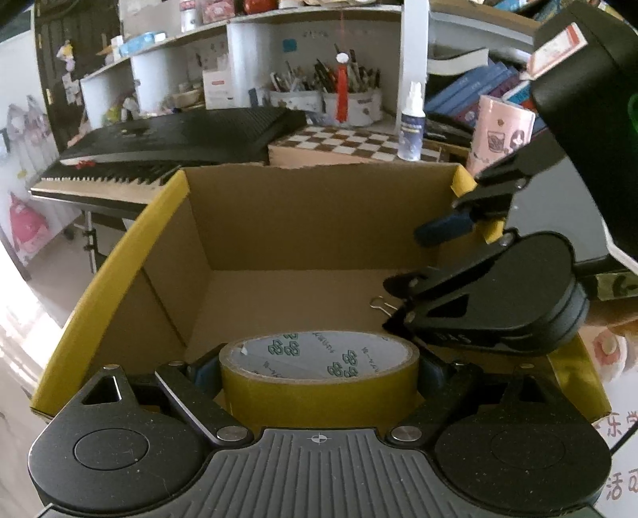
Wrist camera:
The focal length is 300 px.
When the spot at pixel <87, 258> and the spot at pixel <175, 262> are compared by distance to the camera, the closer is the spot at pixel <175, 262>.
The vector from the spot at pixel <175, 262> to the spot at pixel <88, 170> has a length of 659 mm.
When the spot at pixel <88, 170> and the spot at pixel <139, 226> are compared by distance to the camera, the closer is the spot at pixel <139, 226>.
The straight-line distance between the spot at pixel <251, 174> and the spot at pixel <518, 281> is 204 mm.
